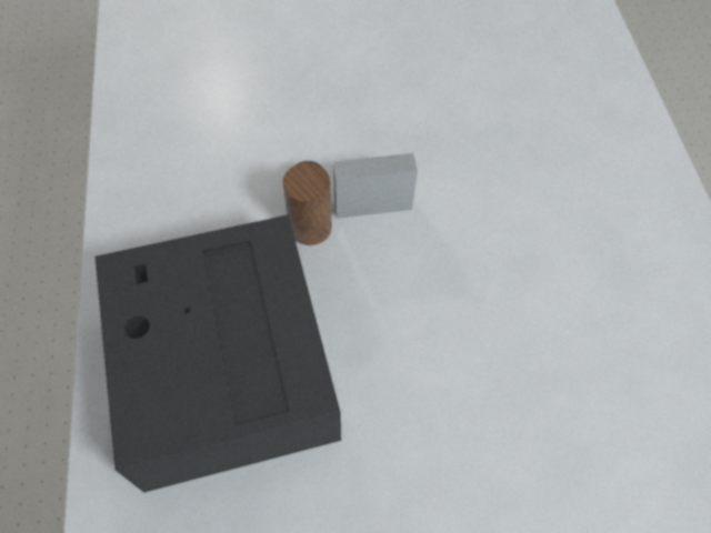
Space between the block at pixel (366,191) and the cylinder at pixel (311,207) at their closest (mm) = 6 mm
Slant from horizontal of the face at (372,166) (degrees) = 0 degrees
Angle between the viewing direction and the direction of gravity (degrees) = 30 degrees
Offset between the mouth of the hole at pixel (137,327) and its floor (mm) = 19 mm
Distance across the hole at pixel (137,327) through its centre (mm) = 19 mm
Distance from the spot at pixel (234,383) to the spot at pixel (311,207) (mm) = 166 mm
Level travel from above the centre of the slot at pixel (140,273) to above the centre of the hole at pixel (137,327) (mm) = 45 mm
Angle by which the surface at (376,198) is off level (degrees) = 90 degrees
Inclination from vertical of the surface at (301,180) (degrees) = 90 degrees
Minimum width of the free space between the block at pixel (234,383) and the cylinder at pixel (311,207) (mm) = 17 mm
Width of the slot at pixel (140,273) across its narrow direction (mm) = 9 mm
